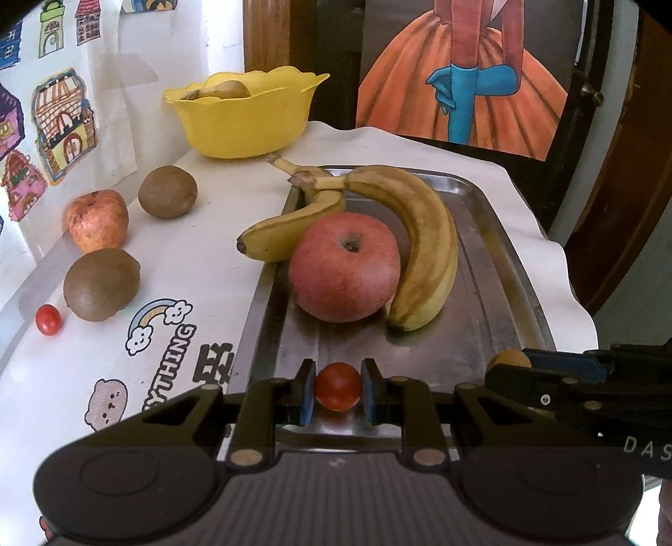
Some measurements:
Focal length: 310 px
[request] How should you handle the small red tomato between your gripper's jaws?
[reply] Hold it with a light grip so that its skin doesn't split.
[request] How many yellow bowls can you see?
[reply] There is one yellow bowl.
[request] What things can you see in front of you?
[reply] I can see bananas, apples, small red tomatoes, round brown fruits, a yellow bowl, a metal tray and a picture of a figure in an orange skirt.
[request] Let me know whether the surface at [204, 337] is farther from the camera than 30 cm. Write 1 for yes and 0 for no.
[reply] 0
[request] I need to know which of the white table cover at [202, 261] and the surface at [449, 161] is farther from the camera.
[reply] The surface at [449, 161]
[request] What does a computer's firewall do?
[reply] It filters network traffic.
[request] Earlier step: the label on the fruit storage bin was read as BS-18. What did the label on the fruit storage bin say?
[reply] BS-18
